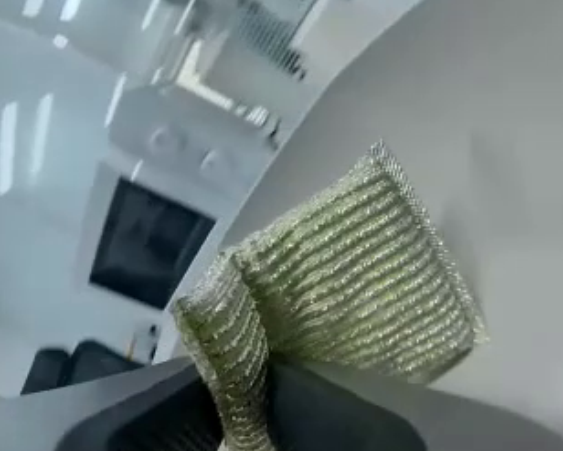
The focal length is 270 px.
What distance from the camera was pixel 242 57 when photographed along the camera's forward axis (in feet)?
1.140

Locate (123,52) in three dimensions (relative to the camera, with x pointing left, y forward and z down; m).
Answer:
(0.668, 0.954, -0.758)

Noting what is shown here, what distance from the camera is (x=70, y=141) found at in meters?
1.155

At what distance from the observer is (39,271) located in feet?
5.531

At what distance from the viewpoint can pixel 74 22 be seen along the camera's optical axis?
82.6 cm

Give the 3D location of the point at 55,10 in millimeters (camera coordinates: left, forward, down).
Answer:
(954, 770, -949)

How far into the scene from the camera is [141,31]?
3.019ft

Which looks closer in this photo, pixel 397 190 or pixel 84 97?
pixel 397 190

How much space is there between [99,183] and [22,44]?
1294 millimetres

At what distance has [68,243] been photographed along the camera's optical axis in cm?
155.5

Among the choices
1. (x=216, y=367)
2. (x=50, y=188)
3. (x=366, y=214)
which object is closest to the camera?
(x=216, y=367)

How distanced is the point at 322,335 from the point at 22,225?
221.8cm

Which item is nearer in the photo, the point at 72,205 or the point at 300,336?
the point at 300,336

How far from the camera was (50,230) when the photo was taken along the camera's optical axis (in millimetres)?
1481

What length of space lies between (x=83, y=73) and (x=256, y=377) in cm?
145.5

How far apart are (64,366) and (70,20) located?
1.443 m

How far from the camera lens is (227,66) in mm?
347

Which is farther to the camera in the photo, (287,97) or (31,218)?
(31,218)

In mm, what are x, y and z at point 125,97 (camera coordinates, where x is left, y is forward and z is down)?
(203, 309, -170)

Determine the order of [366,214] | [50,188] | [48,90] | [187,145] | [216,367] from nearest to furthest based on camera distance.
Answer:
[216,367], [366,214], [187,145], [48,90], [50,188]

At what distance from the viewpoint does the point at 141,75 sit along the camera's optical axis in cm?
103.2

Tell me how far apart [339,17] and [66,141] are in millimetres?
1510

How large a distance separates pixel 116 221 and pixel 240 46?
330 mm
